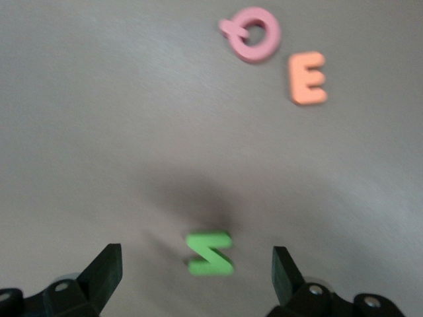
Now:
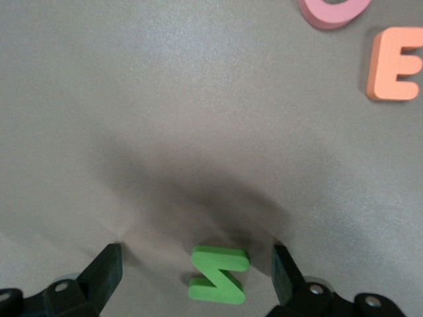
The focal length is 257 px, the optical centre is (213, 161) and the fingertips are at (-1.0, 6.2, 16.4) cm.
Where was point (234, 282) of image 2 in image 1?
[223, 257]
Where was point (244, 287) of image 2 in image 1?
[231, 260]
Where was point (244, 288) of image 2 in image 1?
[232, 261]
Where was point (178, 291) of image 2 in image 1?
[178, 267]
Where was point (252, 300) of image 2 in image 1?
[239, 270]
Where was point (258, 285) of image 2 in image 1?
[241, 257]
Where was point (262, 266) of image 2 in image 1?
[242, 242]
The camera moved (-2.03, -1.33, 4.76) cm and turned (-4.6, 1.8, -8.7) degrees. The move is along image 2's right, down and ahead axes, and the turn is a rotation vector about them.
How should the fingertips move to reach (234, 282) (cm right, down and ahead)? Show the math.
In image 1: (223, 257)
Lens distortion: small
Without the rotation = (223, 257) rotated by (4.6, -1.8, 8.7) degrees = (202, 234)
Disparity in y = 234 − 282 = -48 px
Pixels from centre = 234 − 161 = 73 px
Depth = (focal length × move down − pixels from centre × move ahead) / disparity = (257 × (-1.33) − 73 × 4.76) / (-48) = (-341.81 − 347.48) / (-48) = -689.29 / (-48) = 14.4 cm
Right of the camera = (x − centre x) × depth / focal length = (234 − 213) × 14.4 / 257 = 1.2 cm
Down from the camera = (y − centre y) × depth / focal length = (282 − 161) × 14.4 / 257 = 6.8 cm
Offset = (right, down, depth) − fingertips = (1.2, 6.8, 14.4) − (-1.0, 6.2, 16.4) = (2.2, 0.6, -2.0) cm
Would the fingertips close on that exact spot? maybe
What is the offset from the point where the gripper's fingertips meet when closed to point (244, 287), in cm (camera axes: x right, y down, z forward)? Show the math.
In image 1: (231, 260)
Lens distortion: small
Without the rotation = (231, 260) rotated by (4.6, -1.8, 8.7) degrees = (209, 238)
Disparity in y = 238 − 287 = -49 px
Pixels from centre = 238 − 161 = 77 px
Depth = (focal length × move down − pixels from centre × move ahead) / disparity = (257 × (-1.33) − 77 × 4.76) / (-49) = (-341.81 − 366.52) / (-49) = -708.33 / (-49) = 14.5 cm
Right of the camera = (x − centre x) × depth / focal length = (244 − 213) × 14.5 / 257 = 1.7 cm
Down from the camera = (y − centre y) × depth / focal length = (287 − 161) × 14.5 / 257 = 7.1 cm
Offset = (right, down, depth) − fingertips = (1.7, 7.1, 14.5) − (-1.0, 6.2, 16.4) = (2.7, 0.9, -1.9) cm
Would the fingertips close on that exact spot? maybe
